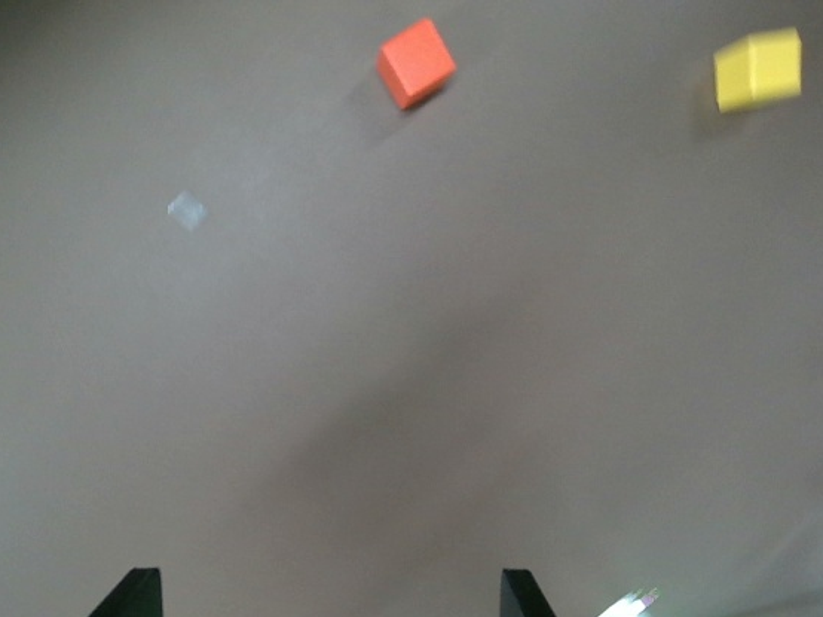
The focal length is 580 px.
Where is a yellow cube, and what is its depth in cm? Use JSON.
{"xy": [759, 72], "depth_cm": 54.2}
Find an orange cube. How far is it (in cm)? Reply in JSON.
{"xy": [416, 63], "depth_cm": 51.1}
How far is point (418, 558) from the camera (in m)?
0.64
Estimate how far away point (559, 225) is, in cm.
59.1
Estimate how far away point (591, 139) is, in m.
0.58
